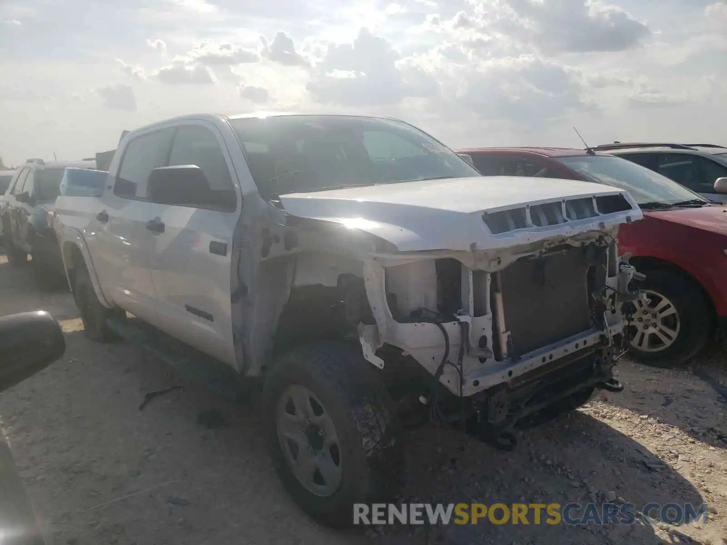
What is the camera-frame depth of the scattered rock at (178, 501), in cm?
312.3
